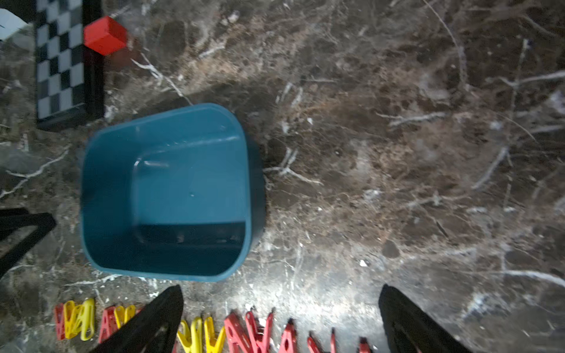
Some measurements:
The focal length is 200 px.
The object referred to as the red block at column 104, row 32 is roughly 6.7 centimetres long.
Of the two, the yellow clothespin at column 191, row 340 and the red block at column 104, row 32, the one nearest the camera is the yellow clothespin.
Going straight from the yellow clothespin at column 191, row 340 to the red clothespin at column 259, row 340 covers 10.4 centimetres.
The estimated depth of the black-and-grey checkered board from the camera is 34.8 centimetres.
